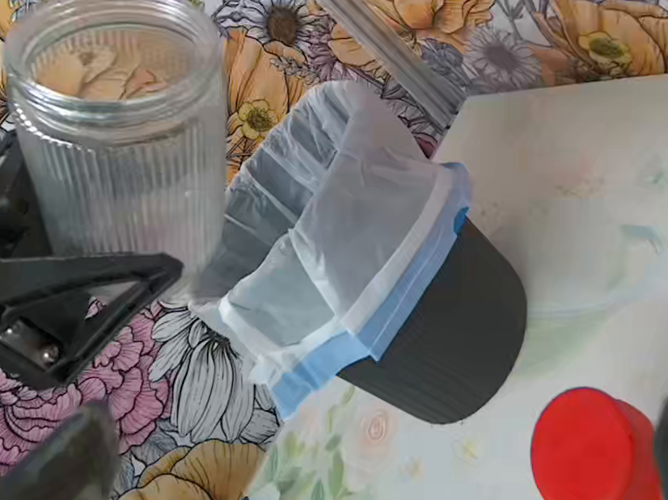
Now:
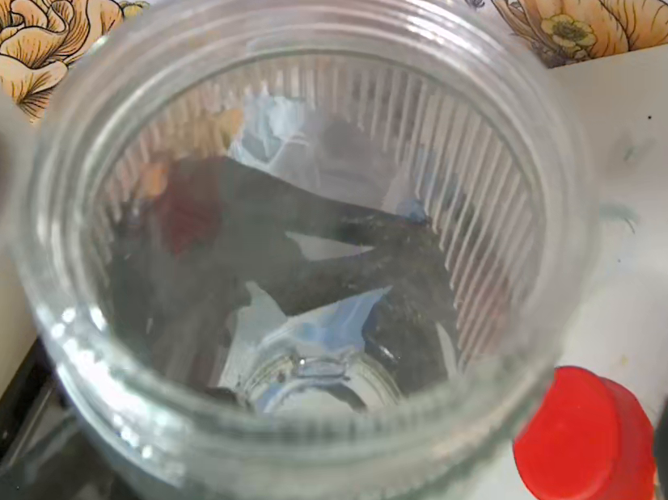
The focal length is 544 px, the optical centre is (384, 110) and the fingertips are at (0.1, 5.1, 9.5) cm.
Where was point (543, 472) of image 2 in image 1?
[559, 484]
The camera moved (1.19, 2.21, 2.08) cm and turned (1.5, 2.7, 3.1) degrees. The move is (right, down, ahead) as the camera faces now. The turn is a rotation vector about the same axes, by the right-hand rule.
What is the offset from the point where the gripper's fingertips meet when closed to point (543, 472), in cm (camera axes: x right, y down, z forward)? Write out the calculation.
Match in image 1: (559, 484)
Lens distortion: small, but non-square pixels can throw off triangulation
Depth by eye ≈ 27.7 cm
Right of the camera ≈ 8.1 cm
Down from the camera ≈ 17.2 cm
Offset = (right, down, depth) - fingertips = (8.1, 17.2, 27.7) - (0.1, 5.1, 9.5) = (8.0, 12.1, 18.2) cm
Between the fingers? no
